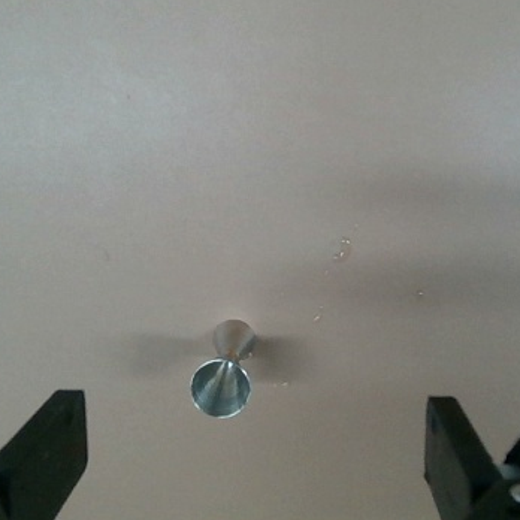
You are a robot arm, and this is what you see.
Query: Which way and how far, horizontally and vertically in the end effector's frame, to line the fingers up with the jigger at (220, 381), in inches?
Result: 2 inches to the left / 4 inches down
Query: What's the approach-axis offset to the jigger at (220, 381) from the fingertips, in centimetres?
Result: 30 centimetres
